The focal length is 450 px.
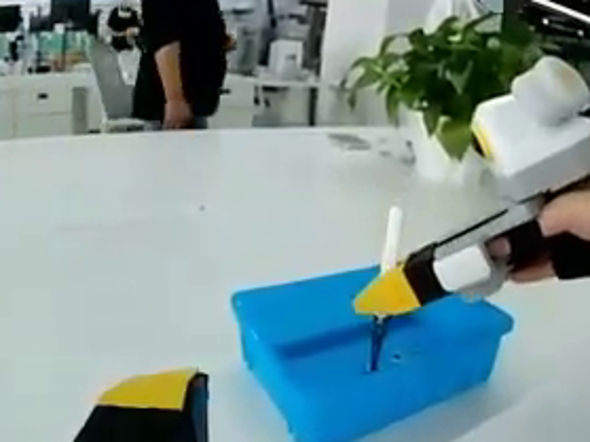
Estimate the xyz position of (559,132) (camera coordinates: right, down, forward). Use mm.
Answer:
(145, -48, 212)

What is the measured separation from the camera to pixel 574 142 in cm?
20.6

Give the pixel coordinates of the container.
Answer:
(345, 371)

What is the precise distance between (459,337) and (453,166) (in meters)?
0.511

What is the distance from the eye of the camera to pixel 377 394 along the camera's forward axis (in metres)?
0.244

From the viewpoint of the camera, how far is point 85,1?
4403 millimetres

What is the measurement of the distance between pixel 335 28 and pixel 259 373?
11.594 feet

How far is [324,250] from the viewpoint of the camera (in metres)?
0.519

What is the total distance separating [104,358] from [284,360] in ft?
0.467

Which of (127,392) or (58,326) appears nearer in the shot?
(127,392)

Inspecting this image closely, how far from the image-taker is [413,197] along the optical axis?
71.1 cm

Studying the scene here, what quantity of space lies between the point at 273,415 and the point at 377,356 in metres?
0.085

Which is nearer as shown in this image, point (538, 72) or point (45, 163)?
point (538, 72)

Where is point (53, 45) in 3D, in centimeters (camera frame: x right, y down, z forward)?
(-286.6, -179.2, 426.5)

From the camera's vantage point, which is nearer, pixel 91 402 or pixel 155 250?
pixel 91 402

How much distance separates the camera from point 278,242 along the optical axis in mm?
537

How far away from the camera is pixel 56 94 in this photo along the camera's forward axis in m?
2.240

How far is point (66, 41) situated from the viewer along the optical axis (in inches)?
169.69
